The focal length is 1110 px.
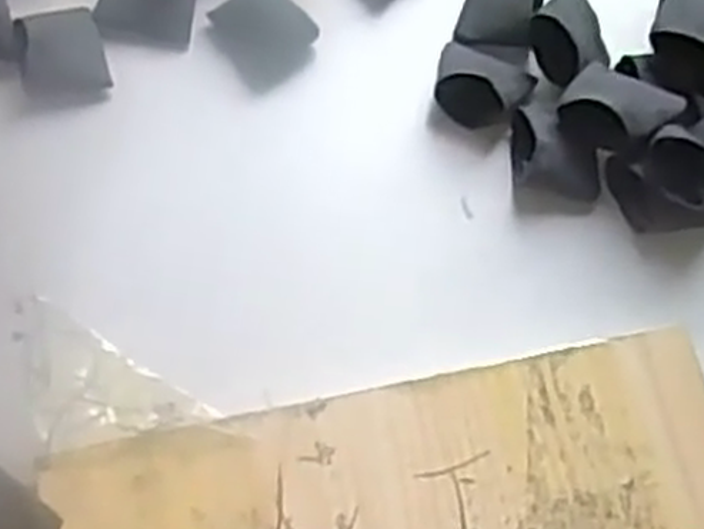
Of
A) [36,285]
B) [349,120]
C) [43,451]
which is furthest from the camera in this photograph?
[349,120]

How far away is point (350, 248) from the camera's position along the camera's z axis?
467 millimetres

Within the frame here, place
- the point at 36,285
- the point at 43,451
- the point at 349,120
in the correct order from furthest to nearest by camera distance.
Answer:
the point at 349,120 → the point at 36,285 → the point at 43,451

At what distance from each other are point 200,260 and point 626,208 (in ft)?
0.59

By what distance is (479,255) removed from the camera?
465mm

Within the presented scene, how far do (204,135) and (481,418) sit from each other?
0.17 meters

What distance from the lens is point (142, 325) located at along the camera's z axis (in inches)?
17.41

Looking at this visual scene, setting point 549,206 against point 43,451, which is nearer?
point 43,451

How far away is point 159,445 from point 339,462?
0.213ft

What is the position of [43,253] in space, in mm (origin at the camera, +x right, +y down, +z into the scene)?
(-125, -4, 446)

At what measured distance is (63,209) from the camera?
45.4 cm

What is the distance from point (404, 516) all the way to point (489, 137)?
0.18m

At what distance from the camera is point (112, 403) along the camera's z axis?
40.1cm

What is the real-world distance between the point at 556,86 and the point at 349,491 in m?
0.20

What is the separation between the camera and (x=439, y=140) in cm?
48.8

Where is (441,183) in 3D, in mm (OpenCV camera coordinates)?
(39, -35, 476)

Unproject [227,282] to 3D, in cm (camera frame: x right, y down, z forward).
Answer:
(-5.1, 0.7, 45.7)

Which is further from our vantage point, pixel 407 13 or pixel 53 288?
pixel 407 13

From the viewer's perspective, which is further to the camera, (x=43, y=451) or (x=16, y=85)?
(x=16, y=85)

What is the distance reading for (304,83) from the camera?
0.49 metres

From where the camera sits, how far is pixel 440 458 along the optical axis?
0.41m

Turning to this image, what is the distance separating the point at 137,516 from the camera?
38.9 cm
